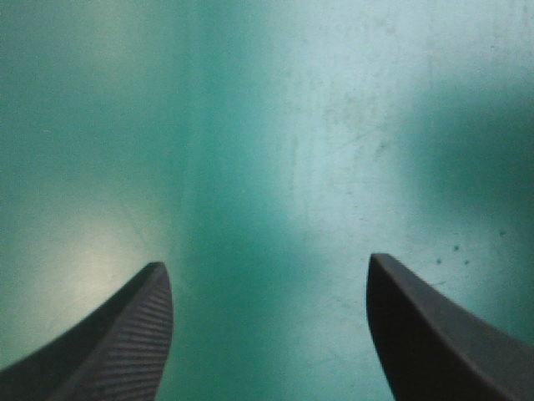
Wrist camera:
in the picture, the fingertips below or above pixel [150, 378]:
above
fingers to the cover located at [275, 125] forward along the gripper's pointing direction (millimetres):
165
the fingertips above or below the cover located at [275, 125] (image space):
below
